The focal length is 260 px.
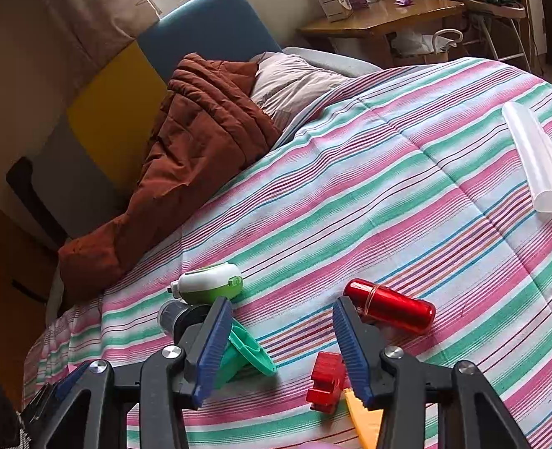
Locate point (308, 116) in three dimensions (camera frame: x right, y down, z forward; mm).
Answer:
(52, -173, 385)

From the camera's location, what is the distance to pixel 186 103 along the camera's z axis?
15.97 inches

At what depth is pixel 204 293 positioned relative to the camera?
0.221m

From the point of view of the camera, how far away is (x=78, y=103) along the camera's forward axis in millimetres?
640

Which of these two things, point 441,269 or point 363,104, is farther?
point 363,104

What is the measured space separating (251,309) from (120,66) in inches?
34.49

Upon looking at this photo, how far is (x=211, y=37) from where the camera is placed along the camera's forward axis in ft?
2.094

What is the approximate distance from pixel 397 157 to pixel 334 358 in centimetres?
21.6

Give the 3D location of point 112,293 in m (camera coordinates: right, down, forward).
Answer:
(-0.282, 0.114, 0.365)

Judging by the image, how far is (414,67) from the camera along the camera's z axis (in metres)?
0.357

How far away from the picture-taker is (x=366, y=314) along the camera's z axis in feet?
0.558

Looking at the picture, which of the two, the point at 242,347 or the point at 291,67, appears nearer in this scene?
the point at 242,347

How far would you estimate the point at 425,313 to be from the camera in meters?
0.144

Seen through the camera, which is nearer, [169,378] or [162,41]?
[169,378]

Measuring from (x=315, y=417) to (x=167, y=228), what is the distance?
320 millimetres

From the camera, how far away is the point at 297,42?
912 millimetres

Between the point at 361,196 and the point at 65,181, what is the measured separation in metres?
1.058

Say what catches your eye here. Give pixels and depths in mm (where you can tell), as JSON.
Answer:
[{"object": "red cylinder", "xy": [390, 307], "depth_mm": 159}, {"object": "wooden desk", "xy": [384, 18]}, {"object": "pillow", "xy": [291, 83], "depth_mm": 449}, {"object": "spool", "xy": [245, 351], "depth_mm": 170}, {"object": "white translucent tube", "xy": [537, 158]}, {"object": "red block", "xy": [325, 381], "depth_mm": 142}]
